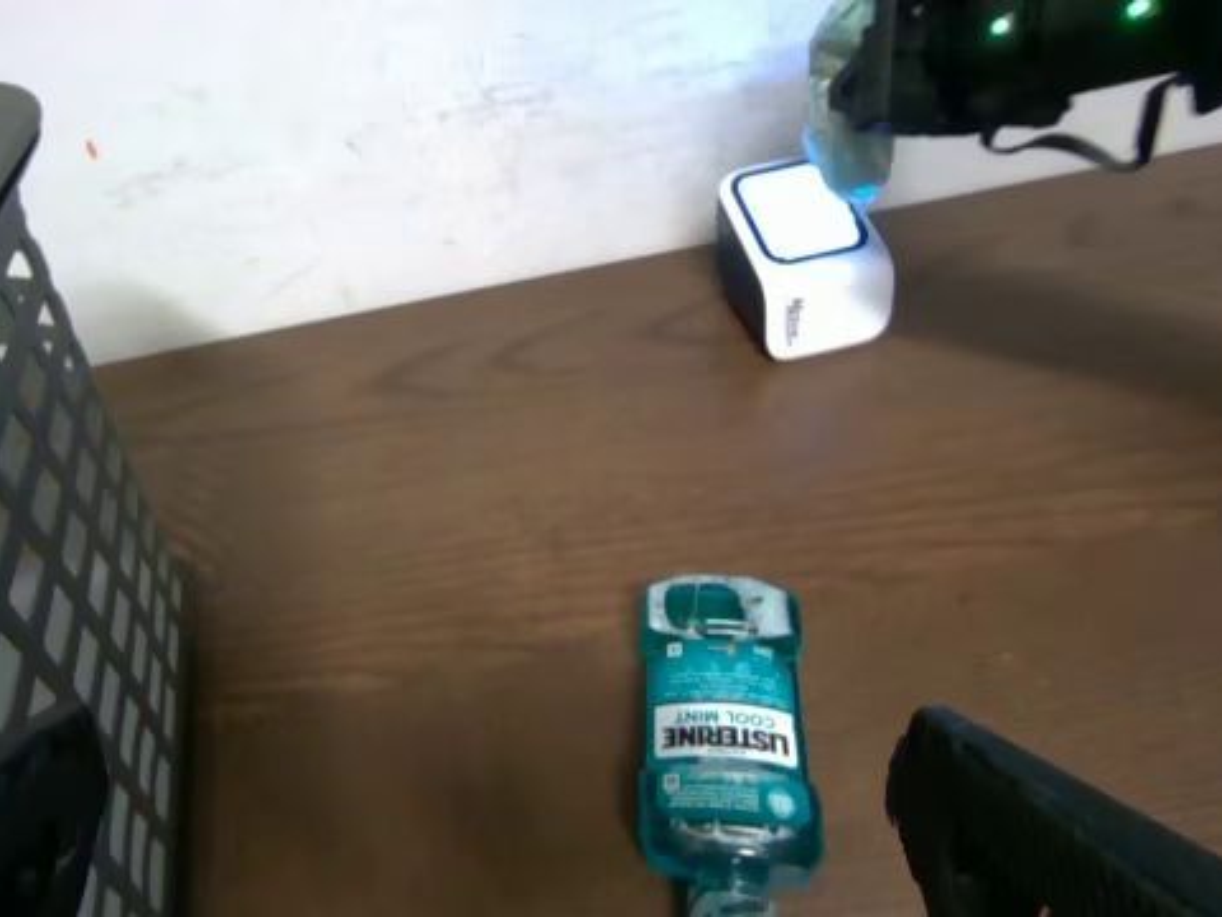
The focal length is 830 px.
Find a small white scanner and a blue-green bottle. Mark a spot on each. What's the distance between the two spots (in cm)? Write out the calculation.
Small white scanner: at (803, 258), depth ≈ 53.3 cm
Blue-green bottle: at (729, 798), depth ≈ 32.4 cm
Difference in the image plane ≈ 28.4 cm
Depth difference = 53.3 − 32.4 = 20.9 cm
Straight-line distance = √(difference in the image plane² + depth difference²) = √(28.4² + 20.9²) = 35.3 cm
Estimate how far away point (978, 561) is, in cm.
42.8
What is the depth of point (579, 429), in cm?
54.1
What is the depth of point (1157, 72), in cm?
29.3
